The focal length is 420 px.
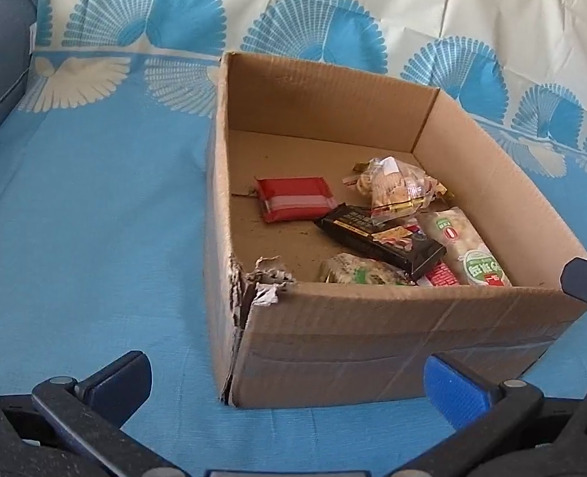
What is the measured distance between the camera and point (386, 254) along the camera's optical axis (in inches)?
13.78

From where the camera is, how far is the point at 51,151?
443 millimetres

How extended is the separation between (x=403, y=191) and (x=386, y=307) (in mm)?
201

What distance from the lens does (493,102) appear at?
788 millimetres

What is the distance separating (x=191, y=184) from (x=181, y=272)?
0.432ft

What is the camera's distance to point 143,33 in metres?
0.591

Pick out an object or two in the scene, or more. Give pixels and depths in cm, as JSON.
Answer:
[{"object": "black bar", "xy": [380, 239], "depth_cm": 35.7}, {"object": "blue cloth", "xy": [49, 244], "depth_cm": 34.1}, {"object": "cardboard box", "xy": [394, 329], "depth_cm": 23.1}, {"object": "greenish packet", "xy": [363, 271], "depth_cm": 31.2}, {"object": "red packet", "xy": [295, 197], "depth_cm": 40.7}]

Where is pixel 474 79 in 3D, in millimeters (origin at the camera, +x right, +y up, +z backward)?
(367, 326, -757)

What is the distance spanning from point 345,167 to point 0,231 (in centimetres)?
38.7

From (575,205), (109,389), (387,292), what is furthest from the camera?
(575,205)

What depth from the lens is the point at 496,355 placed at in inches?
11.25

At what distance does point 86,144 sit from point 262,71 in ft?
0.762

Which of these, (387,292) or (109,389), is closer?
(109,389)

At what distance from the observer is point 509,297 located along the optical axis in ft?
0.760

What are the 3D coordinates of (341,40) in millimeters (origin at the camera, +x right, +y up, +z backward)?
(85, 351, -686)

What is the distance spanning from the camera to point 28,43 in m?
0.512

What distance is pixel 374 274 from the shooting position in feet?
1.029

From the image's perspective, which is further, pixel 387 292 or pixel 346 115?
pixel 346 115
